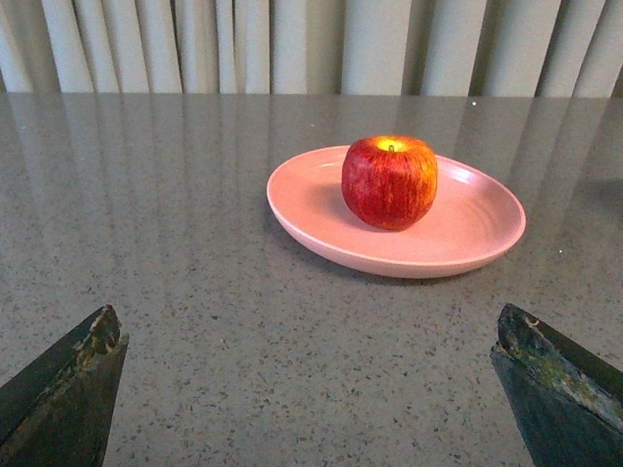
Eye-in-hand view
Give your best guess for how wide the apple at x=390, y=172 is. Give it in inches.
3 inches
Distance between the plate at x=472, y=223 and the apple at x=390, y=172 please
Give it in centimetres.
10 centimetres
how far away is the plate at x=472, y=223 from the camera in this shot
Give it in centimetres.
35 centimetres
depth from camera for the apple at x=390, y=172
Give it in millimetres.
313 millimetres
